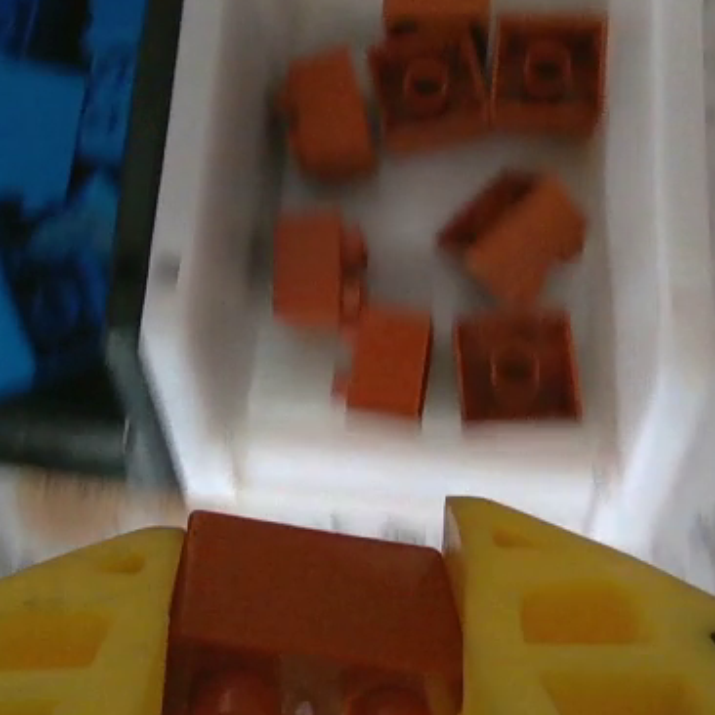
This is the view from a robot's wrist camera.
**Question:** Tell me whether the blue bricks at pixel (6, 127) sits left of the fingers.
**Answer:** Yes

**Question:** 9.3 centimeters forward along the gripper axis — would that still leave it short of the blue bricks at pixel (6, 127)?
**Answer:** Yes

